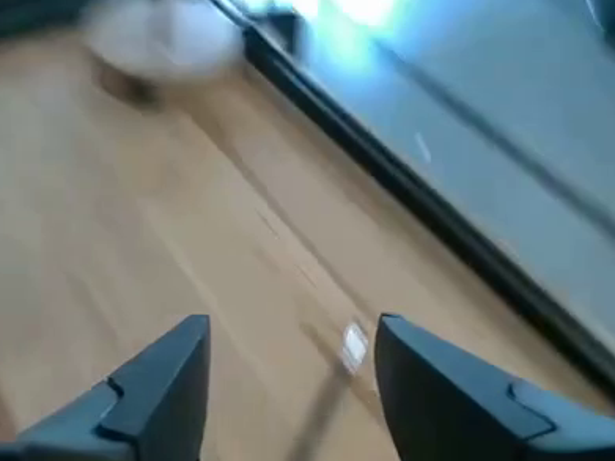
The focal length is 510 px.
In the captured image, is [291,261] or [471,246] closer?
[291,261]

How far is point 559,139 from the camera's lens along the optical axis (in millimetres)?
1822

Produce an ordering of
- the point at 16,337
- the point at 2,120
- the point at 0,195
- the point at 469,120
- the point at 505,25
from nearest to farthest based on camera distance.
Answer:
1. the point at 16,337
2. the point at 0,195
3. the point at 2,120
4. the point at 469,120
5. the point at 505,25

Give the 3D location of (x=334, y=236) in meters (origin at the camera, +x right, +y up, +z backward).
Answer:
(0.019, -0.005, -0.393)

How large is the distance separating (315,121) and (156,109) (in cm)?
14.3

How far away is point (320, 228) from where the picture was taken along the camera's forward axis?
1.294 ft

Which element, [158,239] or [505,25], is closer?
[158,239]

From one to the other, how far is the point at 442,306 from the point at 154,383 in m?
0.325

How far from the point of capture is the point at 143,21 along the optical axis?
468 mm

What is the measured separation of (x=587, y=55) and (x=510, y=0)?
0.347 meters

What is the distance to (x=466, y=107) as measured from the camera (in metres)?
1.855

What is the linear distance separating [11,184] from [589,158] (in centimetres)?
183.2

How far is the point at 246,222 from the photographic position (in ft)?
1.263

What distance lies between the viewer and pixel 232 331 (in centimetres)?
32.7

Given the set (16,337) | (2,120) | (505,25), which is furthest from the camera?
(505,25)

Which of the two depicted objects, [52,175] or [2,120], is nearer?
[52,175]

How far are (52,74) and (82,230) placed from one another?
0.187m

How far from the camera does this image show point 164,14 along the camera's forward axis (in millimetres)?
457

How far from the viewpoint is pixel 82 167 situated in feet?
1.270

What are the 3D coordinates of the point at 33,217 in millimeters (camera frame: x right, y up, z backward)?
(-198, 9, -349)

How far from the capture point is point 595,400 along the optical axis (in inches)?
13.68

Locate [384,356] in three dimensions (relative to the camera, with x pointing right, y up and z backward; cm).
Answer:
(1.5, -2.4, -10.0)

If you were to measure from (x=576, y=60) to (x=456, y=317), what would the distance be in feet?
5.843
